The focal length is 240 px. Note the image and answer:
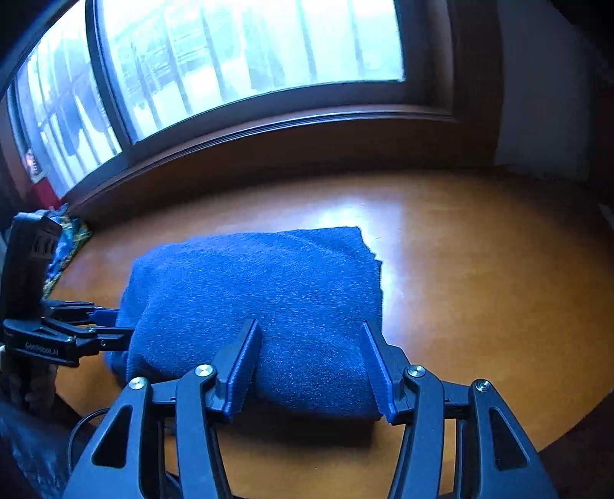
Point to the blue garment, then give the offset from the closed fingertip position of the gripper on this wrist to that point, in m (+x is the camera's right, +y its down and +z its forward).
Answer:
(252, 291), offset (-0.032, -0.019, 0.001)

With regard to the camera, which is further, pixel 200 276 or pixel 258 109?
pixel 258 109

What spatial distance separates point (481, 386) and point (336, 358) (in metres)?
0.07

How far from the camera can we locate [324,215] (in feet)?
0.87

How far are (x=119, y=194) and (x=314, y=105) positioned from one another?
1.449ft

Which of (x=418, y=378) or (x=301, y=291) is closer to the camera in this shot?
(x=418, y=378)

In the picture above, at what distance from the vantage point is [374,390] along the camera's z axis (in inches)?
3.19

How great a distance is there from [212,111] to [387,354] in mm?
486

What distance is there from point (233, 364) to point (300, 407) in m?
0.04

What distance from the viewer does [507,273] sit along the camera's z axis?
176mm

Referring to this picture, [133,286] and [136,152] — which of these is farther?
[136,152]

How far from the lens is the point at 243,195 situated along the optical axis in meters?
0.33

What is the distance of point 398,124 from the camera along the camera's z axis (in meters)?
0.29

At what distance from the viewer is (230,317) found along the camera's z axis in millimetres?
122

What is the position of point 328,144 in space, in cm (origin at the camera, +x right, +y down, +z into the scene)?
(3.0, -17.4, 31.9)

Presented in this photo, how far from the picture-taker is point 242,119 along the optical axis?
374 millimetres

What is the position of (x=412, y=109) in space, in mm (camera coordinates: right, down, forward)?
(169, -245, 296)

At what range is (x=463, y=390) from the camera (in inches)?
2.53
